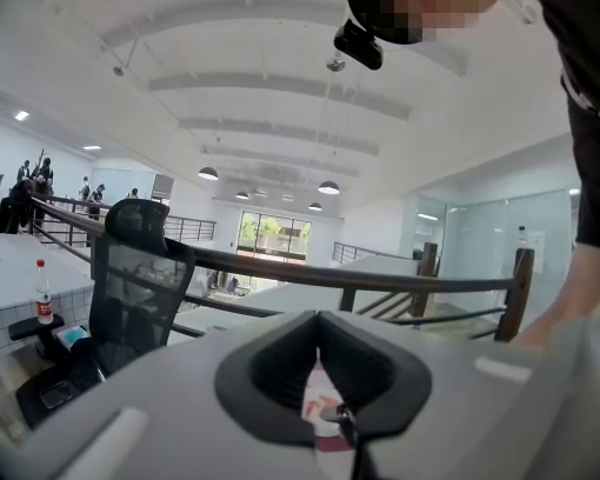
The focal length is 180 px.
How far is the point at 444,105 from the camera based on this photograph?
1.73 metres

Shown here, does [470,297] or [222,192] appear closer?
[470,297]

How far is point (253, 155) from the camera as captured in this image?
504.7 centimetres

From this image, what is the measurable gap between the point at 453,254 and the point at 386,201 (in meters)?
2.04

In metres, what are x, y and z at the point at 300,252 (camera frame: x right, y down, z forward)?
(0.020, 0.453, 6.459)

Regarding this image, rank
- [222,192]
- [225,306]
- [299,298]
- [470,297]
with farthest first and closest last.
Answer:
[222,192] > [470,297] > [299,298] > [225,306]

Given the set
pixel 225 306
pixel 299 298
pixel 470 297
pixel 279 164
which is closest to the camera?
pixel 225 306

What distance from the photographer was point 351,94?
8.218ft

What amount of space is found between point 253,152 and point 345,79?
359.6 cm

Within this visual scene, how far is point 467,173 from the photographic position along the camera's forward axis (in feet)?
5.42

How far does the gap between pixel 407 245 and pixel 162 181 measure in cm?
709.2

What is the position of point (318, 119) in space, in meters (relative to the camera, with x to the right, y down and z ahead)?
(0.370, -2.632, 3.360)

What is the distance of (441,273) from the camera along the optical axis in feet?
10.94

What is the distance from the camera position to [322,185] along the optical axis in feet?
12.84

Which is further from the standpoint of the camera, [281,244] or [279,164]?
[281,244]

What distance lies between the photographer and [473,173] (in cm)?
160.0

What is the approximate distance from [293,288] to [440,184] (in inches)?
108.29

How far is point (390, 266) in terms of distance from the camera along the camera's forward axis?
227.7cm

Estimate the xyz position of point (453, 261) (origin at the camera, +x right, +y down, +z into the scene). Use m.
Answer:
(3.524, 0.577, 3.294)

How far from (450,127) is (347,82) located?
5.882 ft

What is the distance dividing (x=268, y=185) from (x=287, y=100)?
3.72m

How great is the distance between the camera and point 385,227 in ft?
12.64

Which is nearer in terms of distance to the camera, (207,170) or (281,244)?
(207,170)
